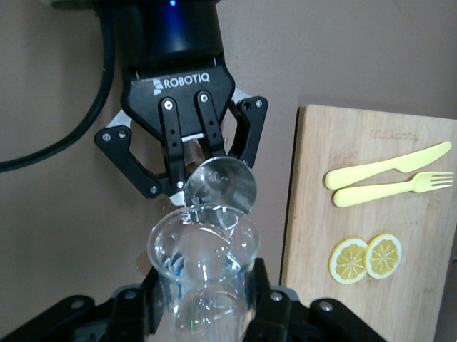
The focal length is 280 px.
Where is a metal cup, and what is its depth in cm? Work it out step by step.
Pixel: (223, 181)
Opposite edges: (187, 178), (255, 187)
Apparent size = √((255 - 187)² + (187 - 178)²) = 69 px
True size ≈ 4.4 cm
Distance = focal length × true size / apparent size = 280 × 4.4 / 69 = 17.9 cm
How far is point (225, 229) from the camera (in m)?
0.149
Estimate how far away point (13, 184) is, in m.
0.264
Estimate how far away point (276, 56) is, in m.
0.298
